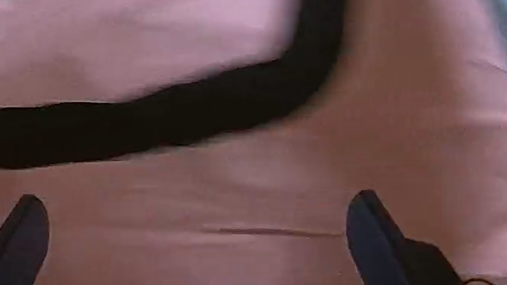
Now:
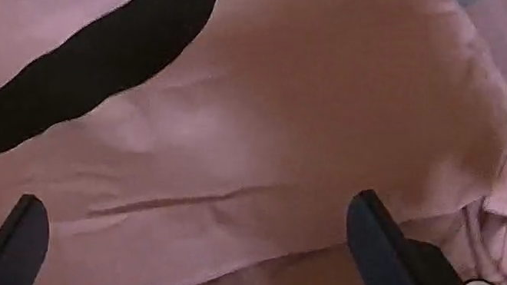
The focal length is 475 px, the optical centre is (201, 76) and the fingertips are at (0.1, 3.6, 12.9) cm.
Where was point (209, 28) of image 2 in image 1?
[320, 97]
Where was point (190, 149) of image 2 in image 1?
[289, 194]
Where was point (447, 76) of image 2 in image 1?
[505, 176]
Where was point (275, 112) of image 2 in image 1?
[367, 178]
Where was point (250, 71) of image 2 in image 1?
[348, 140]
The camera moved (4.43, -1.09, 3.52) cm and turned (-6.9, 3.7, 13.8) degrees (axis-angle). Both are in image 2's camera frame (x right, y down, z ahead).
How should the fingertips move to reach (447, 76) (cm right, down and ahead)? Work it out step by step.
Match in image 1: (505, 176)
Lens distortion: too large to triangulate
Estimated depth ~ 15.6 cm
Right of the camera ~ 8.9 cm
Down from the camera ~ 0.0 cm
Offset = (right, down, depth) - fingertips = (8.9, 0.0, 15.6) - (0.1, 3.6, 12.9) = (8.8, -3.6, 2.7) cm
Between the fingers? no
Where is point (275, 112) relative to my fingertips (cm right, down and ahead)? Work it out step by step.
Match in image 1: (367, 178)
Lens distortion: too large to triangulate
Estimated depth ~ 18.0 cm
Right of the camera = (x - centre x) * depth / focal length = (275 - 201) * 18.0 / 475 = 2.8 cm
Down from the camera = (y - centre y) * depth / focal length = (112 - 76) * 18.0 / 475 = 1.4 cm
Offset = (right, down, depth) - fingertips = (2.8, 1.4, 18.0) - (0.1, 3.6, 12.9) = (2.7, -2.2, 5.1) cm
Between the fingers? no
